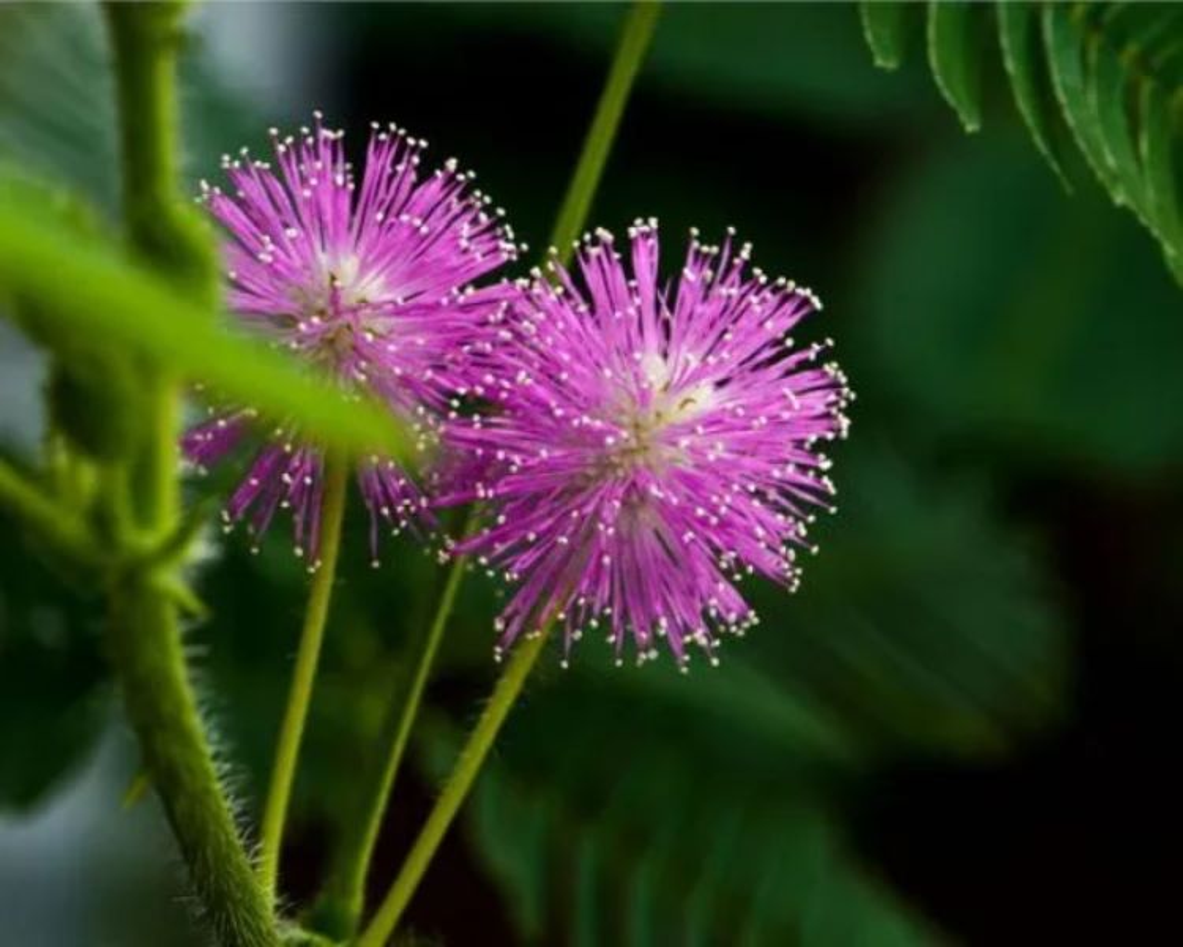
(1) Could you tell me how far apart the green stem at [303, 674] and the surface at [1059, 38] really are? Measure in inches. A rough figure will do.
Solution: about 2 in
(2) The green stem at [303, 674] is less than 9 in from camera, true? Write 1 for yes and 0 for no.
Solution: 1
(3) camera to the sensitive plant flower at [350, 302] distance pls
Measure in inches. A rough figure will do.
Solution: about 6 in
(4) For this image, is the surface at [688, 542] less than 5 in away from the camera? Write 1 for yes and 0 for no.
Solution: 0
